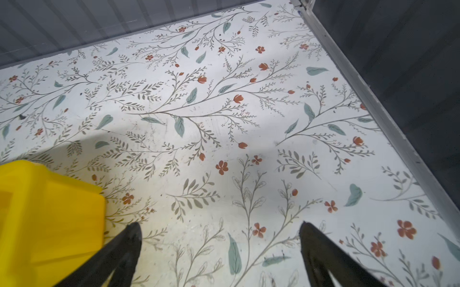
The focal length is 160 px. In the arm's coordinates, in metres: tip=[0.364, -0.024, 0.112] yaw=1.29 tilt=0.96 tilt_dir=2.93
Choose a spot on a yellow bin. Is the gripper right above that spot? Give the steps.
Yellow bin: at (51, 206)
Where the gripper would land: (228, 231)
Gap right in the picture: about -0.144 m
Gap up in the picture: about 0.019 m
Picture right, in the arm's axes = (cos(yaw), sin(yaw)) = (cos(1.29), sin(1.29)) = (0.277, 0.961)
Picture up, in the arm's axes = (-sin(yaw), cos(yaw)) = (-0.961, 0.277)
Move = gap right * picture right + gap up * picture up = -0.144 * (0.277, 0.961) + 0.019 * (-0.961, 0.277) = (-0.058, -0.133) m
New position = tip + move = (0.364, -0.024) + (-0.058, -0.133) = (0.306, -0.157) m
Distance to move = sqrt((-0.058)^2 + (-0.133)^2) = 0.145 m
Lined up (within 0.02 m)? 0.145 >= 0.02, so no
